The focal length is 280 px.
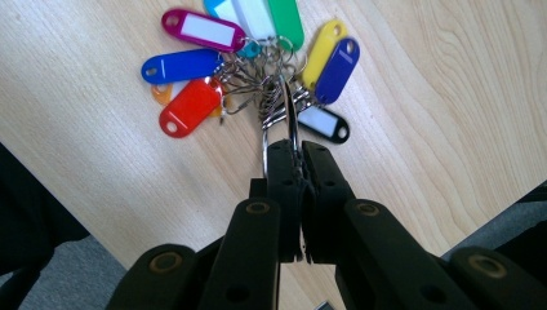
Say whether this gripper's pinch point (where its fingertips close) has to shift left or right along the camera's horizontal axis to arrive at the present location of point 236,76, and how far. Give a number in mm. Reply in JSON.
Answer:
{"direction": "left", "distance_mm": 32}

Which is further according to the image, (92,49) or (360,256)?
(92,49)

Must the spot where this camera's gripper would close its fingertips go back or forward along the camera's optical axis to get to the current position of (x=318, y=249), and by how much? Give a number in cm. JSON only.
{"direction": "back", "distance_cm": 3.0}

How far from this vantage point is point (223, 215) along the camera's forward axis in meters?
0.20

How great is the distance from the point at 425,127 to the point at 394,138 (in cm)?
2.9

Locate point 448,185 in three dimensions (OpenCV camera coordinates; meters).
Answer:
(0.153, 0.027, 0.243)

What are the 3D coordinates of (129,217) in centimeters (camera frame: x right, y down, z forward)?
(-9.6, 4.2, 18.8)

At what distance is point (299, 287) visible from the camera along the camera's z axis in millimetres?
232

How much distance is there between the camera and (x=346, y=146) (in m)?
0.21

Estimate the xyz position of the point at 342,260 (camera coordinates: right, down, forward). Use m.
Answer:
(0.019, 0.029, 0.076)

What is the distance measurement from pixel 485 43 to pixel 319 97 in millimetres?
145

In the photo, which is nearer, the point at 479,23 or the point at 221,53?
the point at 221,53

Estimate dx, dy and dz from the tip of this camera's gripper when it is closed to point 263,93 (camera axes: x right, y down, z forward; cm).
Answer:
(-1.5, -4.6, 7.1)

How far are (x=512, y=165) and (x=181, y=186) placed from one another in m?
0.29

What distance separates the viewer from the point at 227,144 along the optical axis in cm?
19.1

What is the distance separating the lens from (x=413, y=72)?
0.21 m

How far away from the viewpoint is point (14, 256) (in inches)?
8.91

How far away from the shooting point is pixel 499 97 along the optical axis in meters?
0.23

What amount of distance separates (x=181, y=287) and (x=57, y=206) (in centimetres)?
22.3

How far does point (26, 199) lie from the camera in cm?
20.6

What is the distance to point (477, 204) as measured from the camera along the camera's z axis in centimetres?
25.6

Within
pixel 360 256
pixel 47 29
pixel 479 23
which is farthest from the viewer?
pixel 479 23

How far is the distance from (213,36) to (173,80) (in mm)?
35

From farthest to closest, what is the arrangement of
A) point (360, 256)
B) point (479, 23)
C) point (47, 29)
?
1. point (479, 23)
2. point (47, 29)
3. point (360, 256)

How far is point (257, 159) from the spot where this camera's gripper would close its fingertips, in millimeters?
88

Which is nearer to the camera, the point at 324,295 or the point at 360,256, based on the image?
the point at 360,256

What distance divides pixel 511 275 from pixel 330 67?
0.517ft
